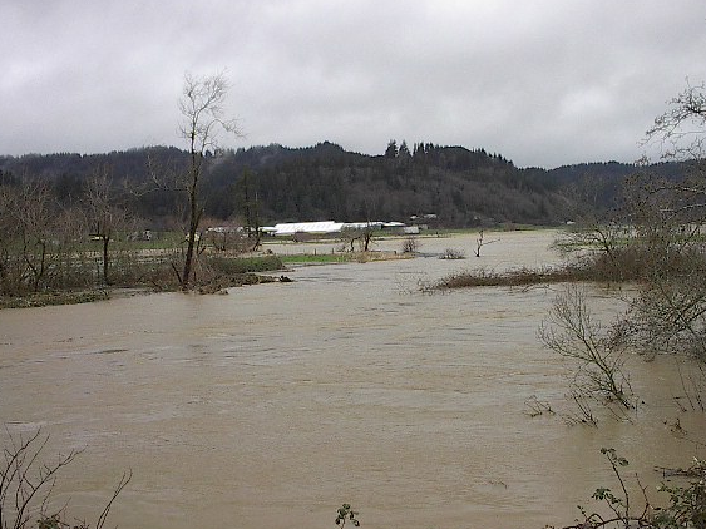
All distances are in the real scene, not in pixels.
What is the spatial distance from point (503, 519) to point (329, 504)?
1842mm

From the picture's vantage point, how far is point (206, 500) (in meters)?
8.47

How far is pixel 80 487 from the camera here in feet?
29.8

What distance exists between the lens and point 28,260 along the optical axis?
110 ft

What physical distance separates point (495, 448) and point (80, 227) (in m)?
30.3

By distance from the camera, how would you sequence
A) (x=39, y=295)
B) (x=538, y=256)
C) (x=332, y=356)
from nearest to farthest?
(x=332, y=356) → (x=39, y=295) → (x=538, y=256)

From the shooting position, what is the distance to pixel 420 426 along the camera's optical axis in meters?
11.3

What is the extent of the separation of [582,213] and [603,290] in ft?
11.1

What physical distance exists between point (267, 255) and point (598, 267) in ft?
106

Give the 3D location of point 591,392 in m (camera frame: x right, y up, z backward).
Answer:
(3.81, -2.06, -12.44)

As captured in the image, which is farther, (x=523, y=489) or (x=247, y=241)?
(x=247, y=241)

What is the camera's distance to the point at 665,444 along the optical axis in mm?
9916

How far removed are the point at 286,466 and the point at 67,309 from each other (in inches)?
908

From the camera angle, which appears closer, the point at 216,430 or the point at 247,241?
the point at 216,430

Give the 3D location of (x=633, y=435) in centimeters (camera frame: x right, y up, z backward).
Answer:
(376, -229, -1040)

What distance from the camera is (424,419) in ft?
38.5

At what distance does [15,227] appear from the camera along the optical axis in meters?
32.5

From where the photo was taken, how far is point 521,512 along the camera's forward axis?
25.9 ft

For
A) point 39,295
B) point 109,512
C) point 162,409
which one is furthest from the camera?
point 39,295

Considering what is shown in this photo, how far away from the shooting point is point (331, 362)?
55.9ft

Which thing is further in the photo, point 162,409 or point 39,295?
point 39,295

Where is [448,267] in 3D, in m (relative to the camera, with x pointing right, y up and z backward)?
(6.39, -0.21, -51.96)

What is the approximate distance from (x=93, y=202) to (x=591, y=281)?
2465 centimetres
